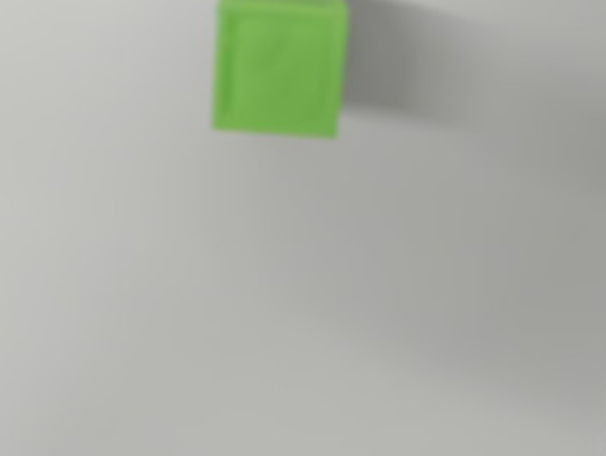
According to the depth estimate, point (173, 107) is 0.46 m from the camera.
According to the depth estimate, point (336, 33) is 0.35 m from the camera.
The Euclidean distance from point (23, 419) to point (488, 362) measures 0.28 m.
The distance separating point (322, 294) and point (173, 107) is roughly 0.14 m.
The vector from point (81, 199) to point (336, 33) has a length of 0.20 m.
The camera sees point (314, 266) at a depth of 0.49 m.
